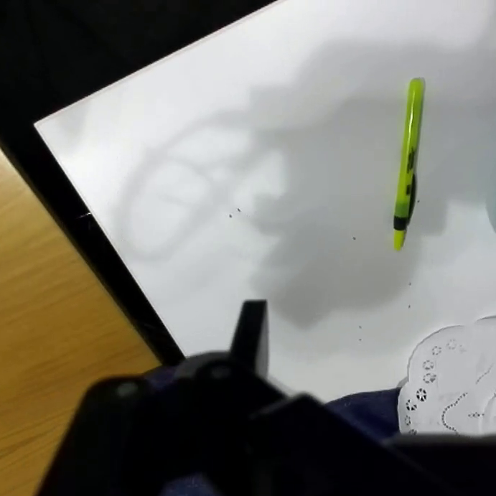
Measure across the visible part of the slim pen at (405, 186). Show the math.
True span ≈ 15.7 cm
Edge pixels: (399, 249), (418, 78)
Span in the image = sqrt((418 - 399)^2 + (249 - 78)^2) = 172 px
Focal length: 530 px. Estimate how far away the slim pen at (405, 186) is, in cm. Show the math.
Distance = focal length * true span / span in the image = 530 * 15.7 / 172 = 48.4 cm
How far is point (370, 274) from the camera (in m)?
0.524
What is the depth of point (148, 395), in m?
0.107
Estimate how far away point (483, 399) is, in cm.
56.9
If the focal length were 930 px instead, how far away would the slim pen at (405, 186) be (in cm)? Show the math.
Distance = focal length * true span / span in the image = 930 * 15.7 / 172 = 84.9 cm
